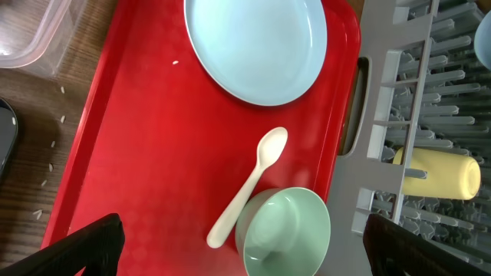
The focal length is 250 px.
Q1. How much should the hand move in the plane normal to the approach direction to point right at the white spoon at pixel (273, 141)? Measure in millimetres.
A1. Shift 33 millimetres to the right and 63 millimetres down.

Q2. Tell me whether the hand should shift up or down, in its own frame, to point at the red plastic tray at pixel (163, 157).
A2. Shift down.

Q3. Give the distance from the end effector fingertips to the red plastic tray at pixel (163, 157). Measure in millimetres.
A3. My estimate: 177 millimetres.

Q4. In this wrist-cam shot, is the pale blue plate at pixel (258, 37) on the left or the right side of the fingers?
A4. right

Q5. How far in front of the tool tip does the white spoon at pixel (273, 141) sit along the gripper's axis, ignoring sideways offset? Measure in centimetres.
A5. Estimated 19.7 centimetres.

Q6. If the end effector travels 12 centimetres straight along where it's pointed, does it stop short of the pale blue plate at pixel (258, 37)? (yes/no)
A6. Yes

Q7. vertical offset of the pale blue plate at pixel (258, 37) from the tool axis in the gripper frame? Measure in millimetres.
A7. Shift 50 millimetres up.

